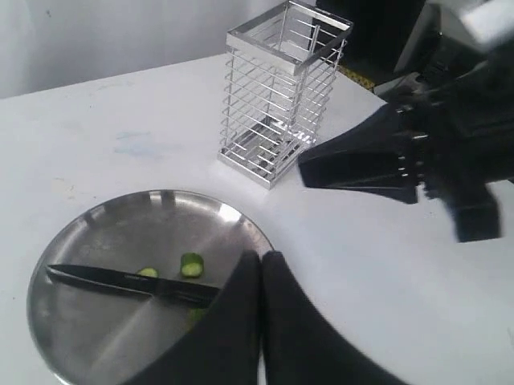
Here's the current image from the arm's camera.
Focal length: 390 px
Prompt: Would the gripper, opening to 0.01 m, be too small for the green vegetable at 191,261?
[1] No
[2] Yes
Response: 2

Prompt: Going by the image alone, is the round steel plate at 93,337 on the right or the left of the green vegetable at 191,261?
[1] left
[2] right
Response: 1

Prompt: What horizontal direction, left or right, takes the knife at 186,293 to the round steel plate at 93,337 in this picture?
[1] left
[2] right
Response: 1

Prompt: On screen, relative to the round steel plate at 93,337, is the green vegetable at 191,261 up or down?
[1] up
[2] down
Response: 1

